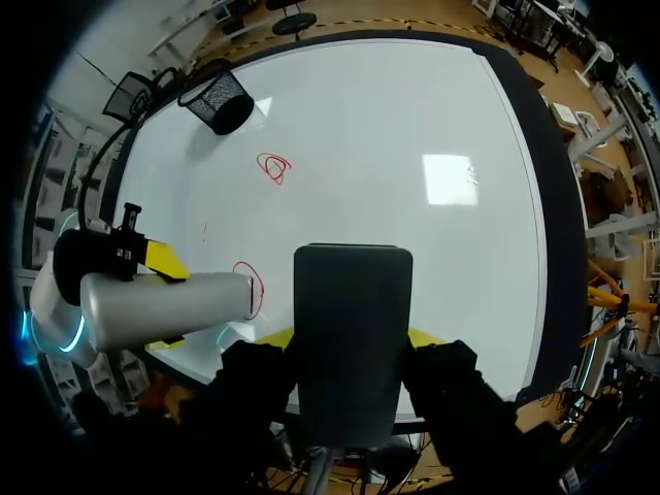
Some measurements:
Camera-to-eraser at 352,320 range? Roughly is fine. Don't use digits. -> nine centimetres
Range to the spot at 332,202? Roughly is fine. Don't use digits. -> twenty-three centimetres
Report the depth value at the spot at 513,333. Roughly is fine. Don't use digits. -> nineteen centimetres
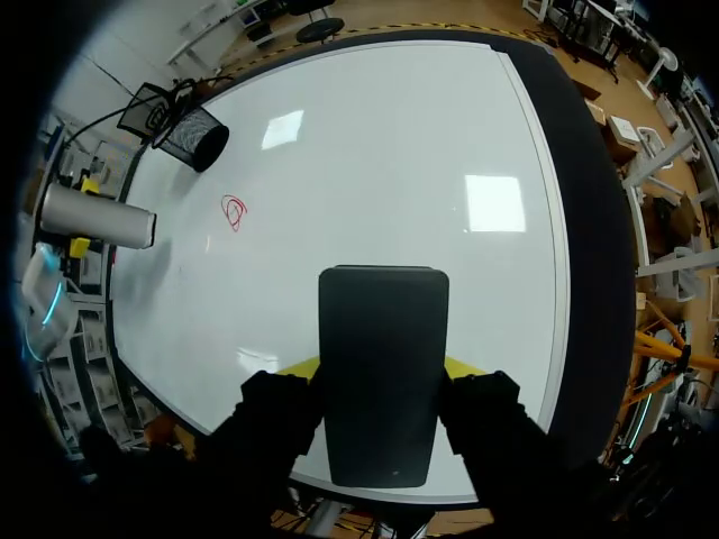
Camera-to-eraser at 380,370 range? Roughly is fine. Don't use digits. -> eight centimetres
Range to the spot at 288,137? Roughly is fine. Don't use digits. -> twenty-three centimetres
Report the depth value at the spot at 402,72. Roughly is fine. Don't use digits. -> twenty-one centimetres
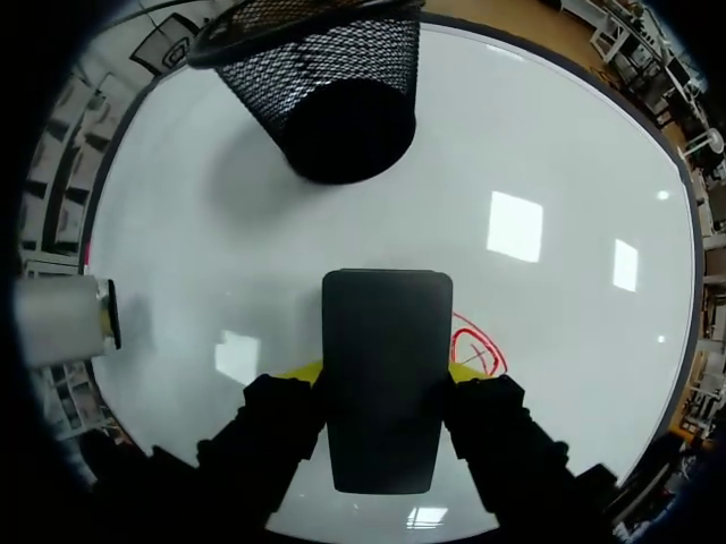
Camera-to-dark grey rectangular eraser at 386,319 range? Roughly is fine. Don't use digits. -> nine centimetres
Range to the spot at 253,282? Roughly is fine. Don't use digits. -> thirteen centimetres
Report the depth value at the spot at 480,253. Roughly is fine. Don't use digits. -> twelve centimetres
